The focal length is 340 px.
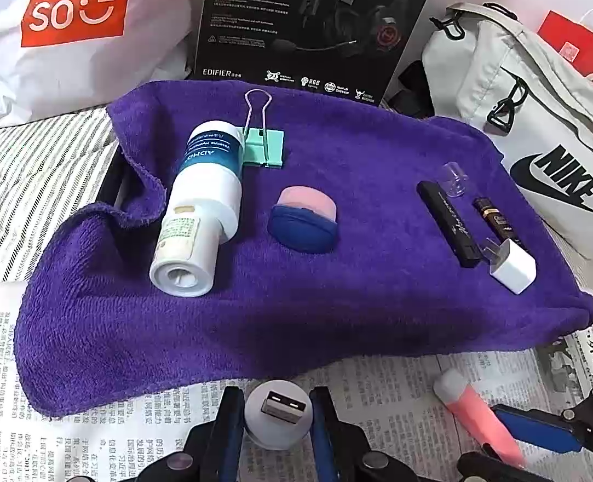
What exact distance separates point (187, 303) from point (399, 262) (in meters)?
0.14

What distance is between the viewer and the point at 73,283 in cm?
10.1

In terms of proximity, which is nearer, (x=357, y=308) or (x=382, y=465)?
(x=382, y=465)

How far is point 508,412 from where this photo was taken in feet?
0.44

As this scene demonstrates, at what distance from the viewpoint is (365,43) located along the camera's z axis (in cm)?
30.8

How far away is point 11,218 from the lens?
159 millimetres

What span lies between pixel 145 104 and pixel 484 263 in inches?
10.52

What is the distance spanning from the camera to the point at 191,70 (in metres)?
0.32

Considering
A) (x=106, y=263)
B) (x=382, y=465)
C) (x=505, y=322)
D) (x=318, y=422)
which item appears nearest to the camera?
(x=382, y=465)

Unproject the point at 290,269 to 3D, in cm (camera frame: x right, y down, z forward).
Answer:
(-0.3, 1.5, 17.3)

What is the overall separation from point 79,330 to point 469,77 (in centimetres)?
39.7

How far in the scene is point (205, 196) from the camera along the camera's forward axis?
0.486 feet

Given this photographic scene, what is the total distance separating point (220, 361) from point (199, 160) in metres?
0.10

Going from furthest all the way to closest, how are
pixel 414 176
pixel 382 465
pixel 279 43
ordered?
pixel 279 43 > pixel 414 176 > pixel 382 465

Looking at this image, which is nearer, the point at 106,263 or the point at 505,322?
the point at 106,263

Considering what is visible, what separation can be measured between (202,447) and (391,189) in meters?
0.23

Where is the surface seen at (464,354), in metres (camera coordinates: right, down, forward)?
(0.100, 0.062, 0.172)

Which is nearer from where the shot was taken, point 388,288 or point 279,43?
point 388,288

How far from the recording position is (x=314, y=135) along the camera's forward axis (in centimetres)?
27.3

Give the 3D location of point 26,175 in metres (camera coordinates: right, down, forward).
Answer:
(-0.195, -0.061, 0.187)

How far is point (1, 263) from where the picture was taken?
13.7 centimetres

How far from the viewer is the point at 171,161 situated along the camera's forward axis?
0.21 metres

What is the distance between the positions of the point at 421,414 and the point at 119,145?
21.7 cm
